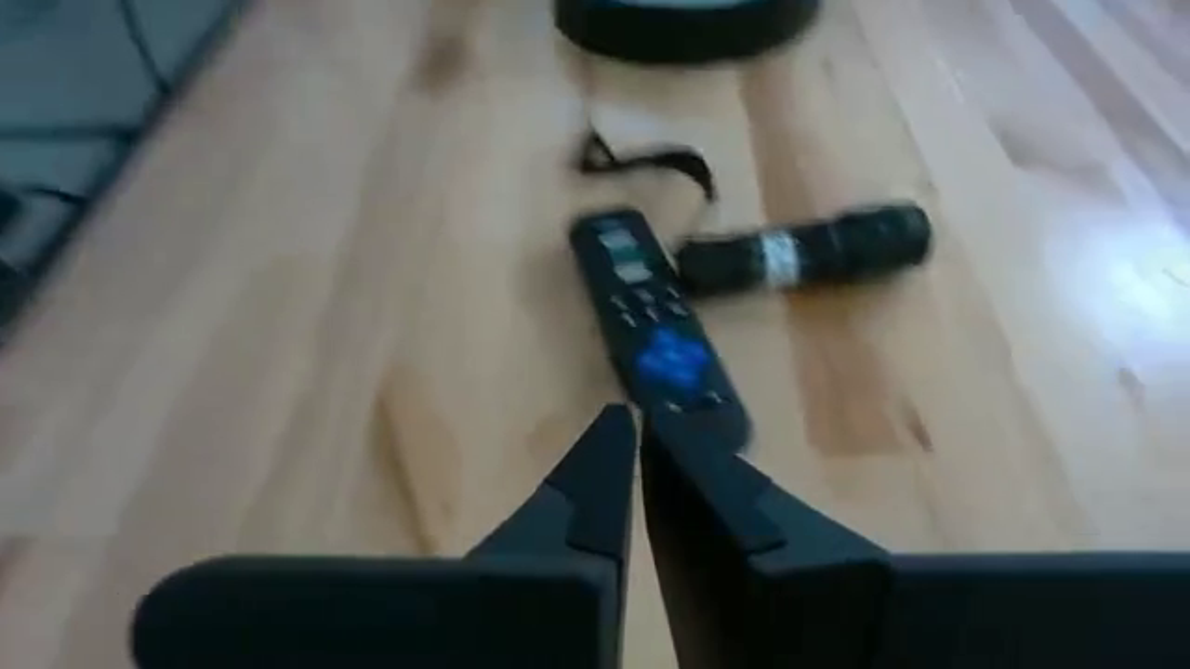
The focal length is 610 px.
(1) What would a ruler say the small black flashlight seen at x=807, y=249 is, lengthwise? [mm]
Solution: 120 millimetres
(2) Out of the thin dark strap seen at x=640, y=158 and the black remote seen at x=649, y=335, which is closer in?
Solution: The black remote
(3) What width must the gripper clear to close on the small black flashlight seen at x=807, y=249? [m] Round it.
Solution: 0.03 metres
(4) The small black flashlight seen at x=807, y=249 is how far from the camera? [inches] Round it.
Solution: 11 inches
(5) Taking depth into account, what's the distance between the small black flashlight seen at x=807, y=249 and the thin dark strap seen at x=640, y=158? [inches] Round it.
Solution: 5 inches
